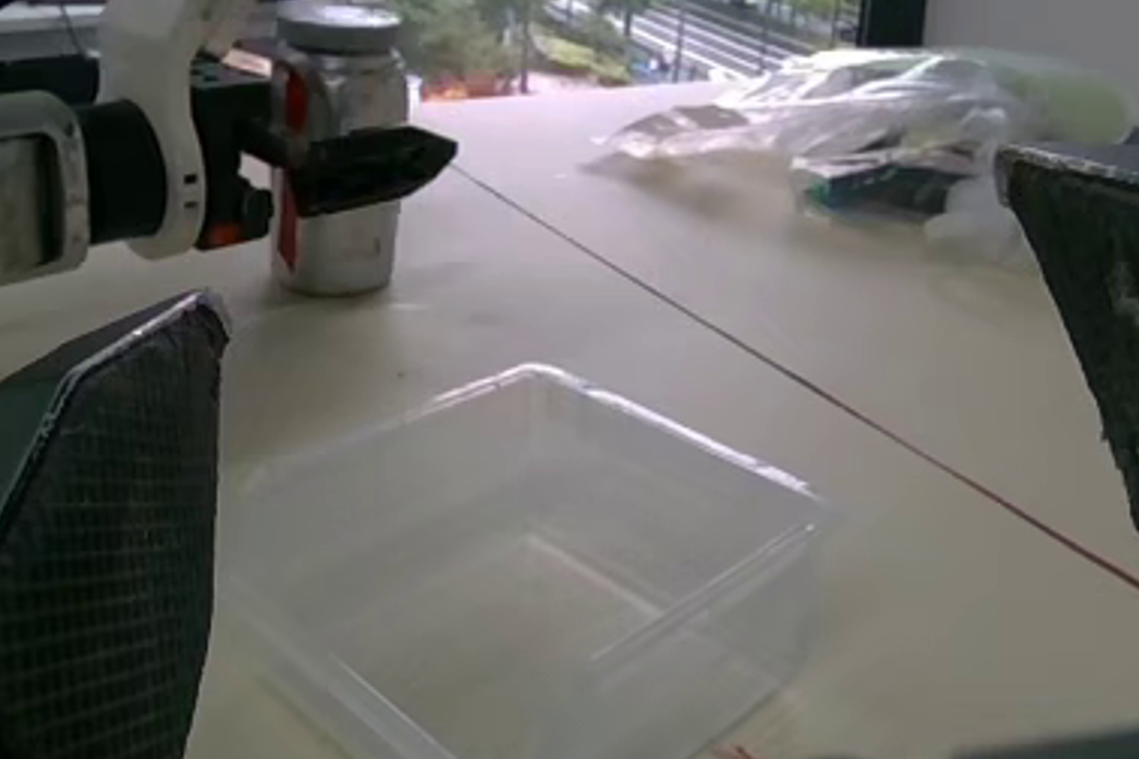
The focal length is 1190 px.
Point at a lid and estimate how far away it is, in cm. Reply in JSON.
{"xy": [314, 25], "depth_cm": 44.2}
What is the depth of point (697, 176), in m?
0.677
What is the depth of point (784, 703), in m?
0.265
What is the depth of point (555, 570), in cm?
30.4
